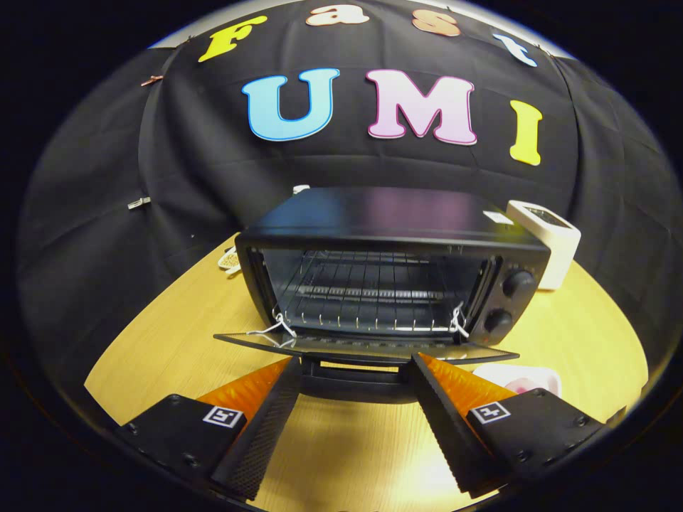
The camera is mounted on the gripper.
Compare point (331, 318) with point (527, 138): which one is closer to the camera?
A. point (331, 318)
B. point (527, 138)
A.
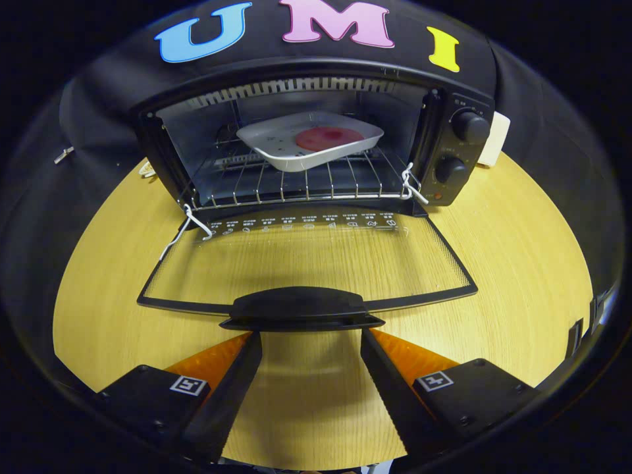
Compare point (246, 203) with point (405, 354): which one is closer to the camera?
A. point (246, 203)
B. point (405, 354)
B.
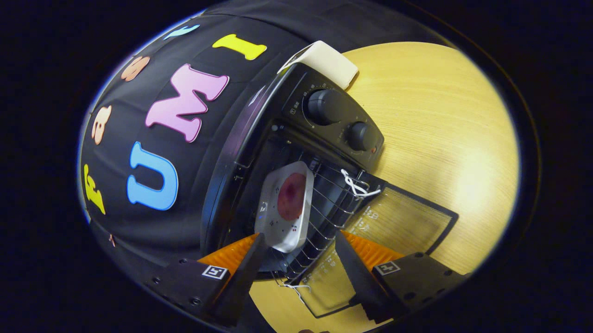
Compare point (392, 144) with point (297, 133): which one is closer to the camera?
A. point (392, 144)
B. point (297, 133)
B.
